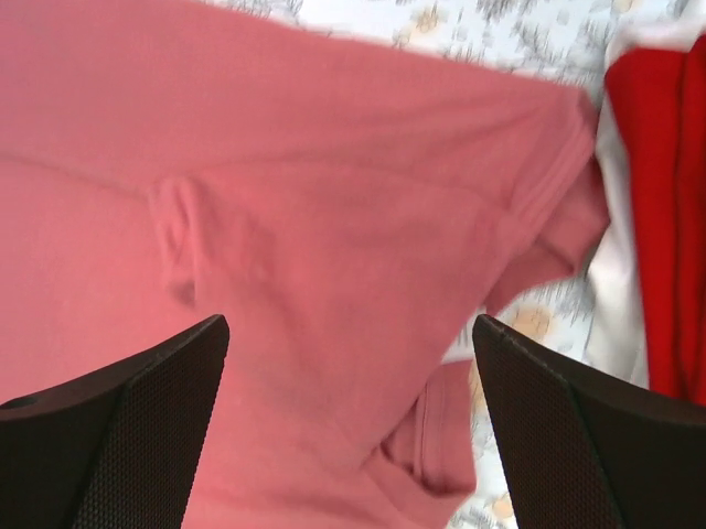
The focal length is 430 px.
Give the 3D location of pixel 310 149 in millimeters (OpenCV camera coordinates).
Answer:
(-25, -70, 252)

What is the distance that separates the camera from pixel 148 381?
9.3 cm

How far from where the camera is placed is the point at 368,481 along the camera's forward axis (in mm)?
260

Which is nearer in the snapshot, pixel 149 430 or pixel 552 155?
pixel 149 430

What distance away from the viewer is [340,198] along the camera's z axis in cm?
25.1

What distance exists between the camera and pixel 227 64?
0.851 feet

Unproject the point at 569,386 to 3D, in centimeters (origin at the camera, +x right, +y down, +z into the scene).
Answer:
(4.3, 2.3, 8.6)

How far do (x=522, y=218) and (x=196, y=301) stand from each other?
0.580ft

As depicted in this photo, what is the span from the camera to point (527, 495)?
0.339ft

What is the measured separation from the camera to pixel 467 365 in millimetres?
242

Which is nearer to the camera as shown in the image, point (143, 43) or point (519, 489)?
point (519, 489)

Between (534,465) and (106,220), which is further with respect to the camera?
(106,220)

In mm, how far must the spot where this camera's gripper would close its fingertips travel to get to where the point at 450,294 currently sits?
100

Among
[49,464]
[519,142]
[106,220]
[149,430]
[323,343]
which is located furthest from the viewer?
[106,220]

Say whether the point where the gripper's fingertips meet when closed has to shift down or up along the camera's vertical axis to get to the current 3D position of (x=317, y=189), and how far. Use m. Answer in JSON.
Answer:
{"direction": "up", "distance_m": 0.066}

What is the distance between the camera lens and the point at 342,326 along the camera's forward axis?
0.840ft

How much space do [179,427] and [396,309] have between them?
15.7 cm

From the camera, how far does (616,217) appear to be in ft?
0.637

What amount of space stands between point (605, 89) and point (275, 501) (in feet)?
0.966

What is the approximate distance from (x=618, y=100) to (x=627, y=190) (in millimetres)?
39

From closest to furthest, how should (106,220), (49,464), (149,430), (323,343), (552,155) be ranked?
(49,464)
(149,430)
(552,155)
(323,343)
(106,220)

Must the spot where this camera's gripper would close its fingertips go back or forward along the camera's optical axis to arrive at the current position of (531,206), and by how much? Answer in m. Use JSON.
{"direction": "forward", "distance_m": 0.056}

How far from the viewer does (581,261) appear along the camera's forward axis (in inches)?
8.69

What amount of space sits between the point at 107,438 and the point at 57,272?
27.4 cm

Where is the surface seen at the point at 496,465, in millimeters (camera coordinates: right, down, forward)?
(81, 111, 243)

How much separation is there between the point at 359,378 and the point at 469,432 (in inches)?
2.73

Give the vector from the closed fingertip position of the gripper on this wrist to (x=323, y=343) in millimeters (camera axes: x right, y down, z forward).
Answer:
(-16, 25, 110)
